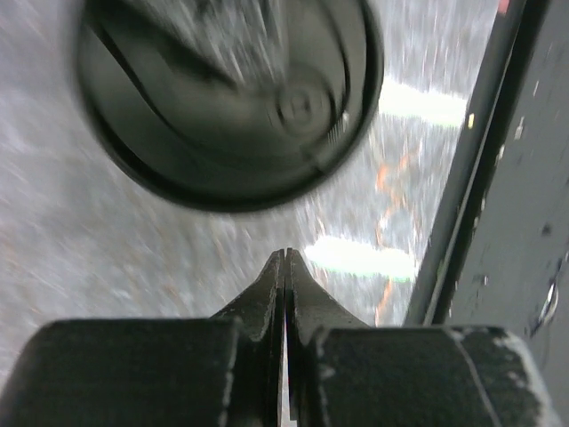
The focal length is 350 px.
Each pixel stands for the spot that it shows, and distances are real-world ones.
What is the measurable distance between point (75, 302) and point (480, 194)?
0.843 feet

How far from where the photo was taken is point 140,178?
98 millimetres

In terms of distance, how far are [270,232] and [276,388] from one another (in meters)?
0.149

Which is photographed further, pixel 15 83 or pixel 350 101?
pixel 15 83

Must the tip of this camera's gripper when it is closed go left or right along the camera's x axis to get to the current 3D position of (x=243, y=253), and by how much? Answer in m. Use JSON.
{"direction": "left", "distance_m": 0.026}

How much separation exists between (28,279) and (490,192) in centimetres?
28.3

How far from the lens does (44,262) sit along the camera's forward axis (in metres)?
0.205

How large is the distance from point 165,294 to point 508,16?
0.257 metres

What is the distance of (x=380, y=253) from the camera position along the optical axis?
8.45 inches

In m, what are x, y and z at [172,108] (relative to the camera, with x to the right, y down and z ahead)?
(-0.029, -0.026, 0.085)

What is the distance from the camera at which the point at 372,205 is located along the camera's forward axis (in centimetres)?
20.8

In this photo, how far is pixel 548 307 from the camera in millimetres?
225

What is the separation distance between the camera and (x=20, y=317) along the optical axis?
0.211 metres

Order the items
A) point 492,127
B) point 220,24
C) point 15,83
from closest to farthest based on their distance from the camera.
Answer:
point 220,24, point 15,83, point 492,127

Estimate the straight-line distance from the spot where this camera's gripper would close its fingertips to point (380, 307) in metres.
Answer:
0.103

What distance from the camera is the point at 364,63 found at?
9.2 centimetres

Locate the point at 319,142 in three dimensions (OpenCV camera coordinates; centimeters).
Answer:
(0.8, -1.9, 9.2)

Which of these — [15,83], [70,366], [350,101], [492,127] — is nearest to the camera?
[70,366]

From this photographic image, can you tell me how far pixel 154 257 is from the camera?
8.17 inches

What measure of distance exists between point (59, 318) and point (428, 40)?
27.2cm

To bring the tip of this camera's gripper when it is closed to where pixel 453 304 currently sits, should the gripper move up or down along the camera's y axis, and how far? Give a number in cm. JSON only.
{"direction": "down", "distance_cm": 4.0}

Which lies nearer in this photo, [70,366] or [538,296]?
[70,366]

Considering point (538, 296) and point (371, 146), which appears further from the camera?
point (538, 296)

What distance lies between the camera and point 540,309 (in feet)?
0.739

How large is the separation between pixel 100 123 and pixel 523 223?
0.232m

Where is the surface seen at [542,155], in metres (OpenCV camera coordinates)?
(0.151, -0.036, 0.206)

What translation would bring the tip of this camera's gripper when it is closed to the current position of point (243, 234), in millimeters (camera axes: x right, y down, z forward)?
(-26, -7, 58)
